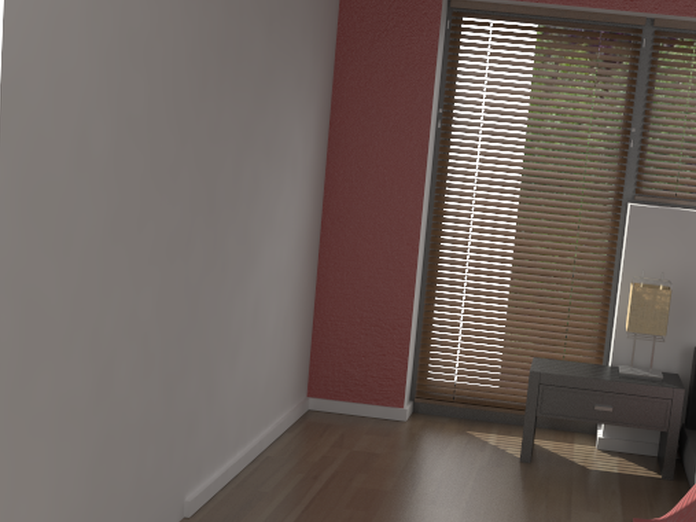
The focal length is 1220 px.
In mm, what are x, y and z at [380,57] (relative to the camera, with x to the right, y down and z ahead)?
(165, -986, 5987)

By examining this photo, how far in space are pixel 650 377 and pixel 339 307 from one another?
160 cm

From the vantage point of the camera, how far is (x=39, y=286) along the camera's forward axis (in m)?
3.02

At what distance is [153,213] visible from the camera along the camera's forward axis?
3746mm

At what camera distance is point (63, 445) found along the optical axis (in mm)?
3257

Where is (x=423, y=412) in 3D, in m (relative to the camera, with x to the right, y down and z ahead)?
(0.39, 0.79, 6.31)

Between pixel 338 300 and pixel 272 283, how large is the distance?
0.91 m

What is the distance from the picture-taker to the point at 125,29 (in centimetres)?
340

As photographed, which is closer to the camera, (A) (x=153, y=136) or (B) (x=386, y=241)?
(A) (x=153, y=136)

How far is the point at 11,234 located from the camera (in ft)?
9.37

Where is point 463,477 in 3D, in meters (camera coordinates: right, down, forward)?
(0.49, 0.92, 5.14)

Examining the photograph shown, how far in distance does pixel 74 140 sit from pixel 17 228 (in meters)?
0.35

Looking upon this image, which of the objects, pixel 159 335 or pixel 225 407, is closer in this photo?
pixel 159 335

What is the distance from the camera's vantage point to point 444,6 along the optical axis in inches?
235

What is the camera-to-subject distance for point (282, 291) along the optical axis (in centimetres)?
546

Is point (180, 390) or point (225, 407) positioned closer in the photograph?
point (180, 390)

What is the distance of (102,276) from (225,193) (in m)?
1.12

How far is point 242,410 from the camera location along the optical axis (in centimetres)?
499

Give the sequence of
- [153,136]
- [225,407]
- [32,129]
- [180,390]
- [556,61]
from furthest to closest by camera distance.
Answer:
[556,61], [225,407], [180,390], [153,136], [32,129]

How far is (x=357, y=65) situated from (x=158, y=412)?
258 cm

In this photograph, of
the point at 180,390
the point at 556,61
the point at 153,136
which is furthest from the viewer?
the point at 556,61

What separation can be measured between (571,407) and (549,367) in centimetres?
24

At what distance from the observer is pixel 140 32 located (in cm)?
351
